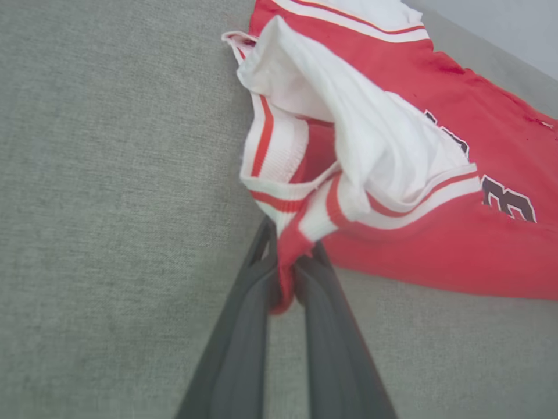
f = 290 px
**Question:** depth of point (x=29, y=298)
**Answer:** Somewhere near 13.7 cm.

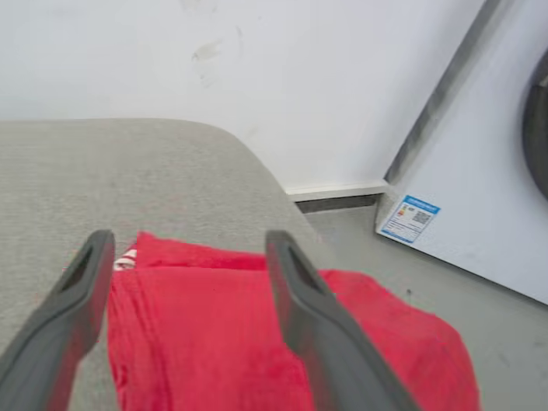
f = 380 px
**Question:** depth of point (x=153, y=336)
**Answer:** Somewhere near 19.9 cm.

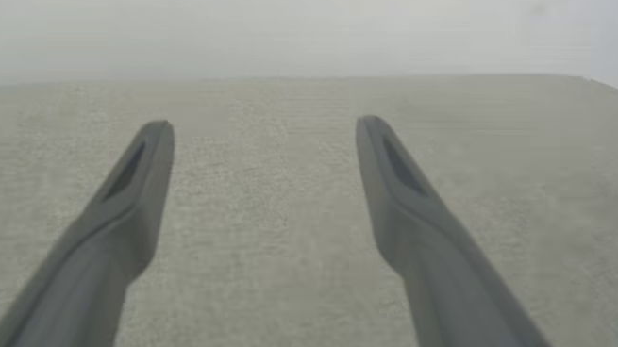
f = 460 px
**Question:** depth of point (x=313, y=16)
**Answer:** Somewhere near 57.0 cm.

